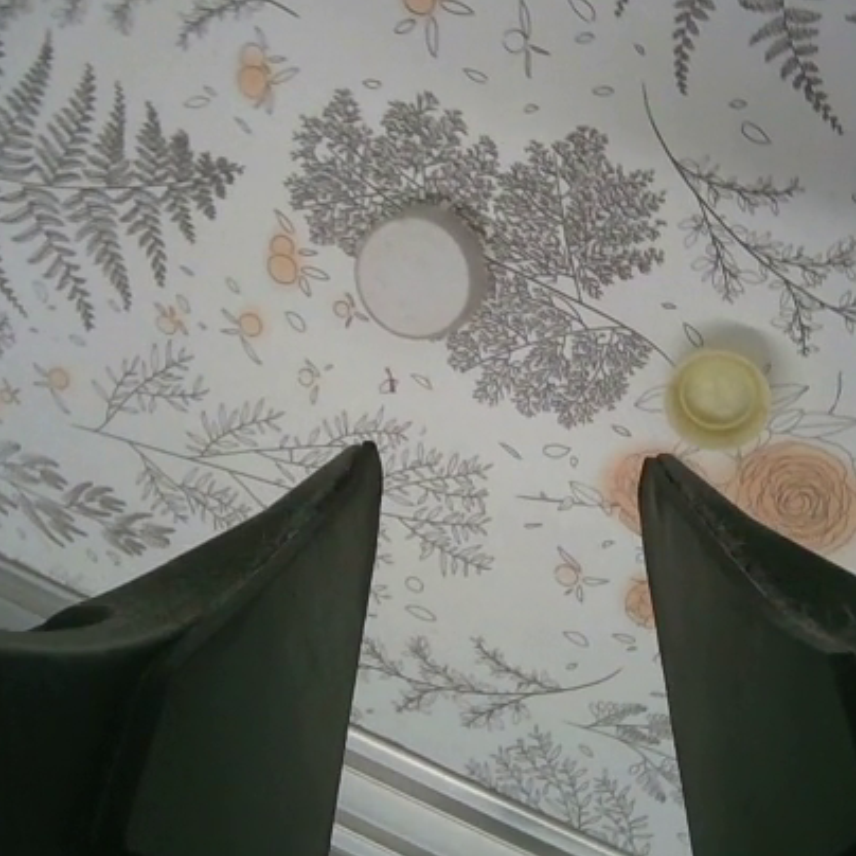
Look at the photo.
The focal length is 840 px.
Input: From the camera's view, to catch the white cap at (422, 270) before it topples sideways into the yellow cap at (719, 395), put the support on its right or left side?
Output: right
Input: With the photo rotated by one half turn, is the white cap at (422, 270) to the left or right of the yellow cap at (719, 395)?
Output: right
